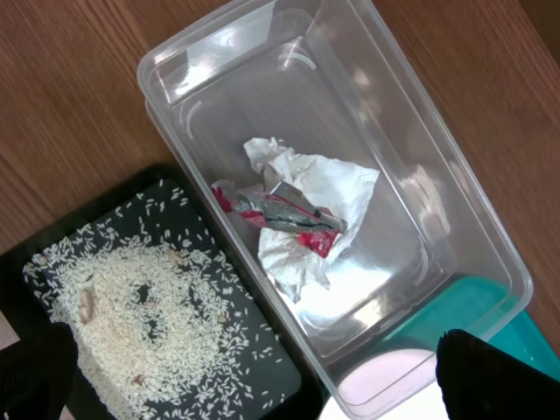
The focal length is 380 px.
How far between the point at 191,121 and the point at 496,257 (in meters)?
0.298

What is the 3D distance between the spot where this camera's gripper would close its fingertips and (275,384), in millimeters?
311

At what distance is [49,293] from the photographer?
336 millimetres

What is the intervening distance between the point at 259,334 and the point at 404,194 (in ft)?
0.680

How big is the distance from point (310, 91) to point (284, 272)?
0.188 metres

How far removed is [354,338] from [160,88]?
11.81 inches

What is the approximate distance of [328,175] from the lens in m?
0.357

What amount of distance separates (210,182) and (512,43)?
0.378 meters

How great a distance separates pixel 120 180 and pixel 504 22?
0.457 metres

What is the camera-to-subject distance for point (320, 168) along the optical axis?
348 mm

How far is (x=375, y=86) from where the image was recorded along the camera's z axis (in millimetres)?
355

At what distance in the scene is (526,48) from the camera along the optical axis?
1.466ft

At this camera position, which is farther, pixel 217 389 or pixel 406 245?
pixel 406 245

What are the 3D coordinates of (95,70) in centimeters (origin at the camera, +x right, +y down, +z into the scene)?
(-17.9, -13.5, 35.6)

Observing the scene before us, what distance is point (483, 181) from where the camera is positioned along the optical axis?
431 millimetres

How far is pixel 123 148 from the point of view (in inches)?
14.06

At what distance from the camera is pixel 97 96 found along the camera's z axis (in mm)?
355

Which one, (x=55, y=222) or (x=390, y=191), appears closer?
(x=55, y=222)

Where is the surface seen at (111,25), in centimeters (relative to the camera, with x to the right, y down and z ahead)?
(-16.5, -18.1, 36.0)

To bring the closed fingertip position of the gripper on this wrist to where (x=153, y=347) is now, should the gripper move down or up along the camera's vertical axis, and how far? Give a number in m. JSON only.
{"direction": "down", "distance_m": 0.096}

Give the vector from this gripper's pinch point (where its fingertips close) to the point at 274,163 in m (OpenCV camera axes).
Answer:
(0.002, -0.072, 0.216)

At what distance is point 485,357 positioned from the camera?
79 millimetres

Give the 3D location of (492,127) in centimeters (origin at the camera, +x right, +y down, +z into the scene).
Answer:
(23.8, -9.2, 43.6)

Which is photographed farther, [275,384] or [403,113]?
[275,384]

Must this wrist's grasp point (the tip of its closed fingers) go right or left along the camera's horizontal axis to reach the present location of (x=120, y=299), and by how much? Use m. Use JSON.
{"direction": "left", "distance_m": 0.144}
